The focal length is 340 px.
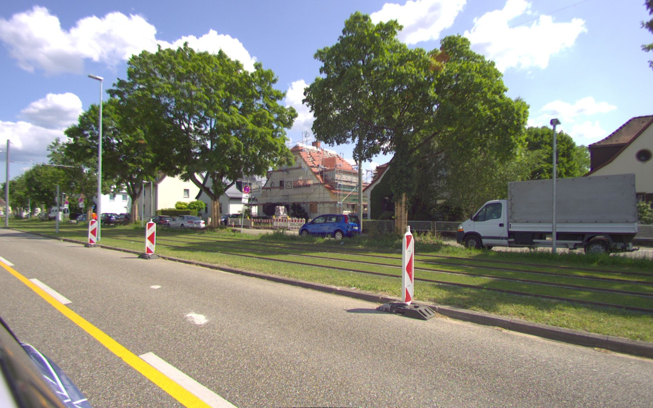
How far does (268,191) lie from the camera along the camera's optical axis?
44.0 metres

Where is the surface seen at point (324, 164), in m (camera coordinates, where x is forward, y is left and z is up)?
(41.64, -0.36, 4.61)

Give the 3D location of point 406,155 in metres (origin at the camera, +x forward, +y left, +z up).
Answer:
(16.59, -4.16, 2.27)

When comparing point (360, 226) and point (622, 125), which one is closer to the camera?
point (360, 226)

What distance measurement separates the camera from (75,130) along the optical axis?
115 ft

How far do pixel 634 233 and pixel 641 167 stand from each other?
1442 cm

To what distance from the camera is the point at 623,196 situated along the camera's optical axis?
1109cm

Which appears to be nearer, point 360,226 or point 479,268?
point 479,268

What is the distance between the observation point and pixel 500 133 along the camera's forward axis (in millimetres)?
13321

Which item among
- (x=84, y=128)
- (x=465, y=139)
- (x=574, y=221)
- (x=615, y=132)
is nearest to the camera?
(x=574, y=221)

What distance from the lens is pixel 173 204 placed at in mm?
62401

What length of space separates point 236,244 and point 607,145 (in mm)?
25355

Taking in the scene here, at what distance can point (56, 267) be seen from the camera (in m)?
9.22

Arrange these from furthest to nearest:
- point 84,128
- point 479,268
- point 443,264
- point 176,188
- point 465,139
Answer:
point 176,188
point 84,128
point 465,139
point 443,264
point 479,268

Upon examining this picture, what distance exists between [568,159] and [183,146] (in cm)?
3999

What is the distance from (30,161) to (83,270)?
4505 cm

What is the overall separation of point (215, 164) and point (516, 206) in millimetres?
18721

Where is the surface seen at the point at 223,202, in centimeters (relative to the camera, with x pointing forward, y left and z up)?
(5063, 1454, -1)

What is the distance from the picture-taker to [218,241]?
1986 cm

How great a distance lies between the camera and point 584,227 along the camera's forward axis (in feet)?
38.4

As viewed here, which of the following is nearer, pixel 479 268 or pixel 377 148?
pixel 479 268

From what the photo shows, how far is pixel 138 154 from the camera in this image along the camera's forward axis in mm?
36527

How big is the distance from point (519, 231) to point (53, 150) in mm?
56603
